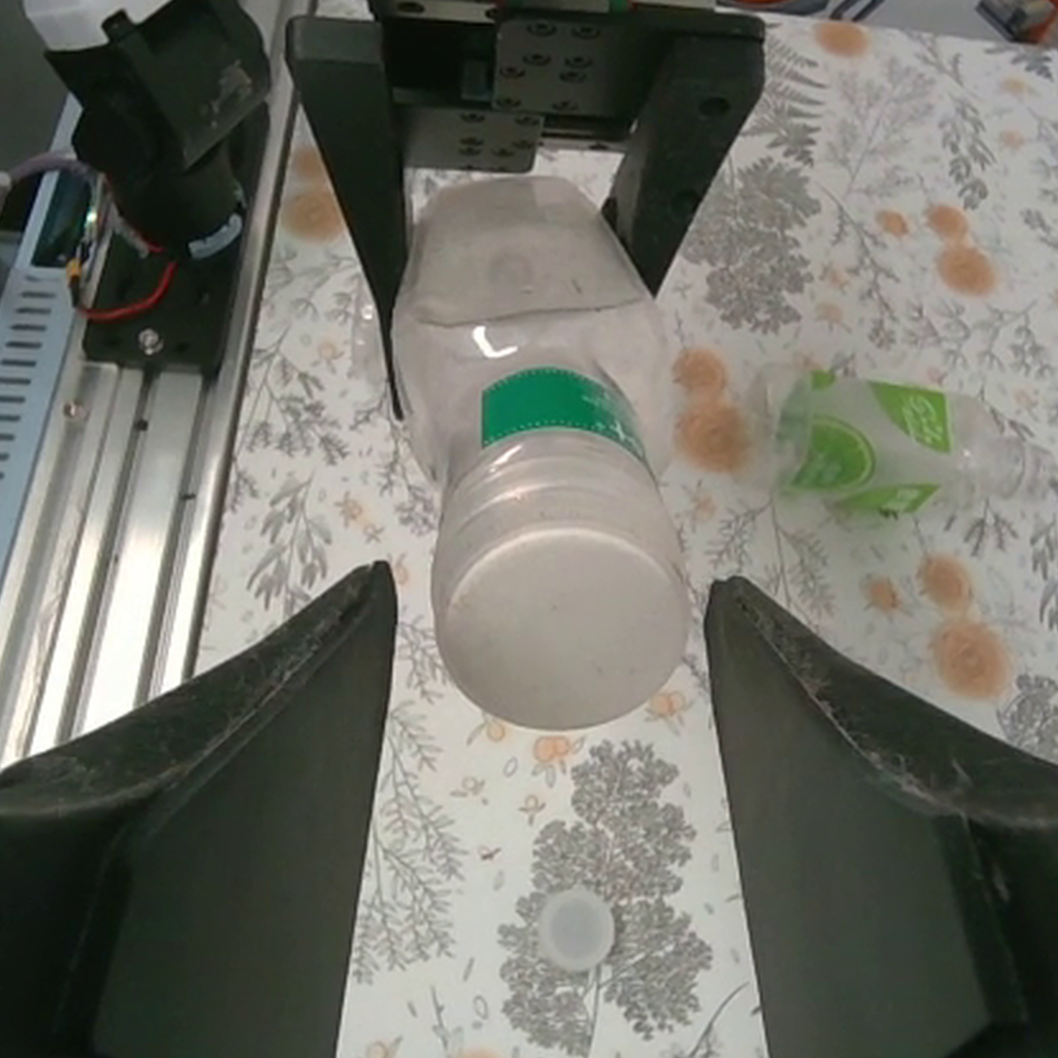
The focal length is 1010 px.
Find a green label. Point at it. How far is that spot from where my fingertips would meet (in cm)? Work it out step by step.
Where the fingertips would meet: at (549, 597), depth ≈ 14.9 cm
Green label: at (541, 396), depth ≈ 18.3 cm
Ahead = object depth - fingertip depth = 18.3 - 14.9 = 3.4 cm
Right of the fingertips ≈ -0.2 cm
Down from the fingertips ≈ -3.2 cm
Straight-line distance = √(ahead² + right² + down²) = √(3.4² + (-0.2)² + (-3.2)²) = 4.7 cm
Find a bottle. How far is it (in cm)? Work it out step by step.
Pixel: (888, 447)
Edge pixels: (892, 513), (913, 385)
Apparent size = √((913 - 892)² + (513 - 385)²) = 130 px
Physical size ≈ 6.8 cm
Depth = focal length × physical size / apparent size = 1010 × 6.8 / 130 = 52.8 cm
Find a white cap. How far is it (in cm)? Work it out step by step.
Pixel: (574, 919)
Edge pixels: (539, 930), (613, 930)
Apparent size = 613 - 539 = 74 px
Physical size ≈ 3.2 cm
Depth = focal length × physical size / apparent size = 1010 × 3.2 / 74 = 43.7 cm
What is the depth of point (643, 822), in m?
0.450
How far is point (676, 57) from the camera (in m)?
0.225
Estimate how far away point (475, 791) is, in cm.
44.7
